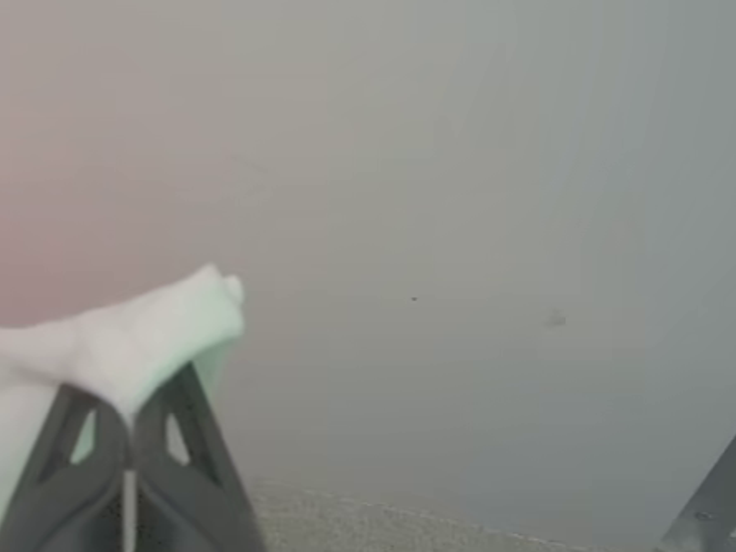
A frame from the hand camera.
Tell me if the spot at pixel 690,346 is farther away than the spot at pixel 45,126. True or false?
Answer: True.
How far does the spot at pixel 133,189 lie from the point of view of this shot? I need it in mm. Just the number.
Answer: 366
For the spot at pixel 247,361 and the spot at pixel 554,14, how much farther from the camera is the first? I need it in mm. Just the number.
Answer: 117
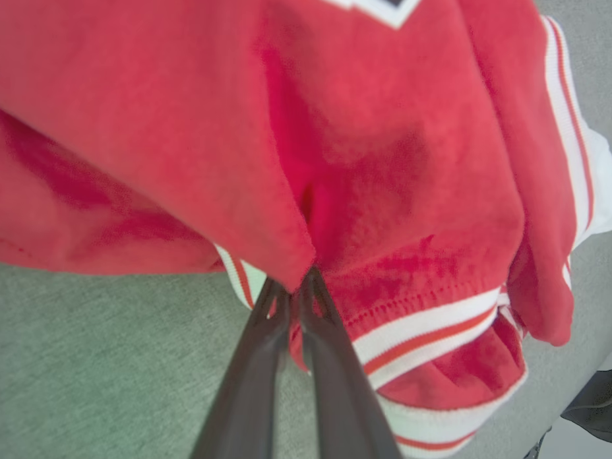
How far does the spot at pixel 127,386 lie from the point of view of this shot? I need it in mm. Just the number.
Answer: 110
